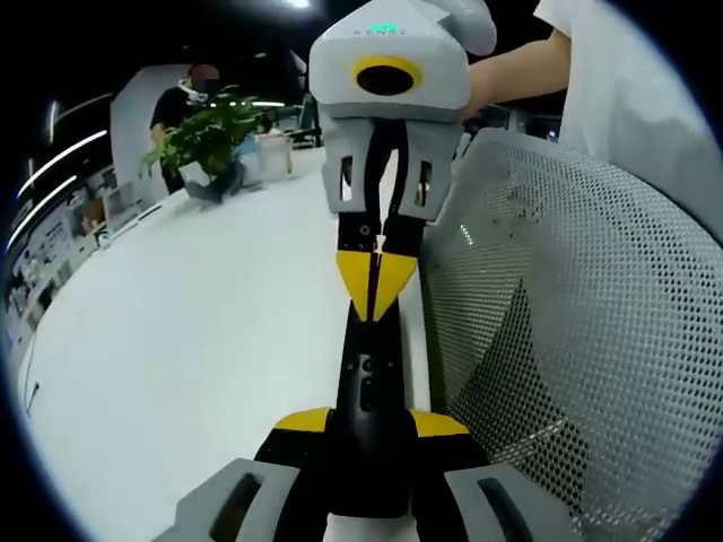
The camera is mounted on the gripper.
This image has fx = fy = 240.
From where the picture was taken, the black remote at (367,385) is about 4.6 in away.
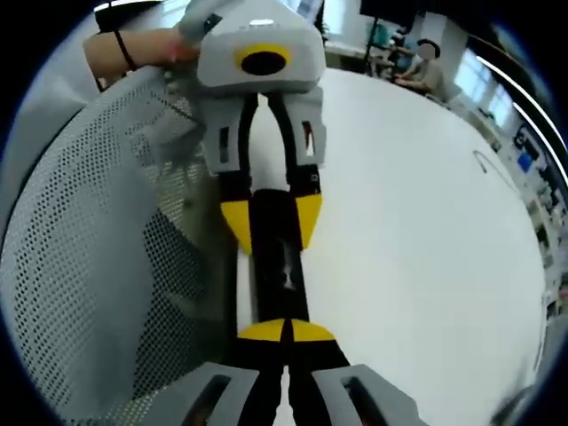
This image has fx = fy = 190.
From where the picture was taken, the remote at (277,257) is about 5.5 in away.
